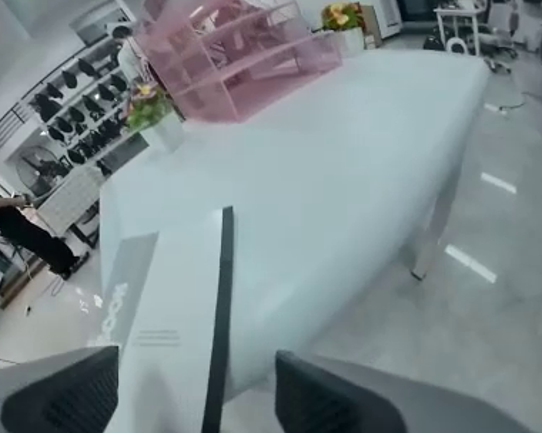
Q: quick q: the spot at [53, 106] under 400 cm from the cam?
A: yes
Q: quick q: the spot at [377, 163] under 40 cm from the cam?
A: yes
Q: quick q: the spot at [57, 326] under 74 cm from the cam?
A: no
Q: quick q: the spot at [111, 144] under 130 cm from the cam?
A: no
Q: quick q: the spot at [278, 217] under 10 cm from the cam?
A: no
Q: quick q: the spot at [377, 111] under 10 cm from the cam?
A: no
